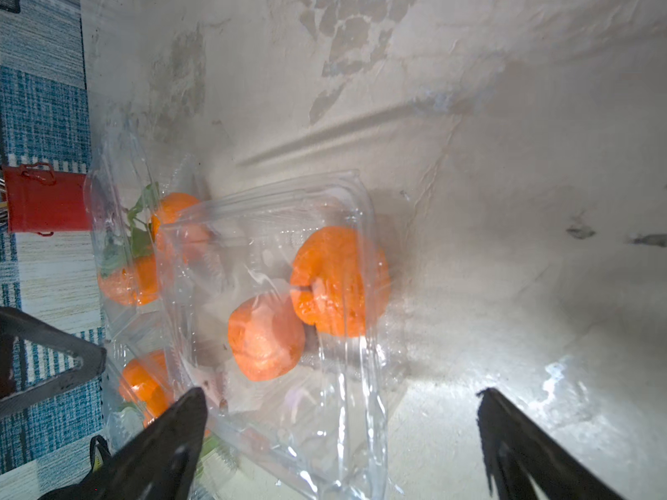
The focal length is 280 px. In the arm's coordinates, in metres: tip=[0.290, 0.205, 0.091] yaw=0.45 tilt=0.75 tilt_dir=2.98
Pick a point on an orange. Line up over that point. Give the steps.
Orange: pixel (327, 292)
Going straight down, the gripper lands at: (430, 338)
Error right in the picture ≈ -0.045 m
Error up in the picture ≈ 0.024 m
Picture right, in the arm's axes = (cos(yaw), sin(yaw)) = (cos(0.45), sin(0.45)) = (0.900, 0.435)
Picture up, in the arm's axes = (-sin(yaw), cos(yaw)) = (-0.435, 0.900)
Move = error right × picture right + error up × picture up = -0.045 × (0.900, 0.435) + 0.024 × (-0.435, 0.900) = (-0.051, 0.002) m
Target = tip + move = (0.290, 0.205) + (-0.051, 0.002) = (0.239, 0.207) m
Distance to move = √((-0.051)² + 0.002²) = 0.051 m
Lined up to begin with (within 0.02 m)? 0.051 ≥ 0.02, so no
